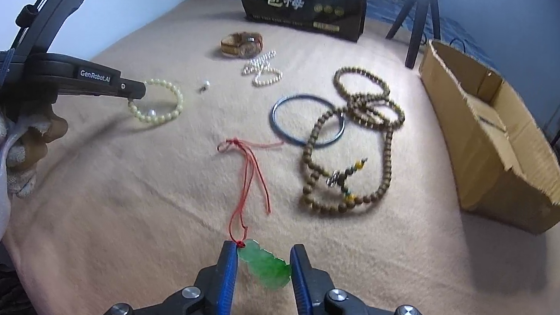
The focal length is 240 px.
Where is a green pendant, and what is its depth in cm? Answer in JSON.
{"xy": [272, 271], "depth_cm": 11.1}
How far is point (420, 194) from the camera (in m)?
0.164
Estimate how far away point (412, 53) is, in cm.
28.8
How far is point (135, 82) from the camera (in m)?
0.201
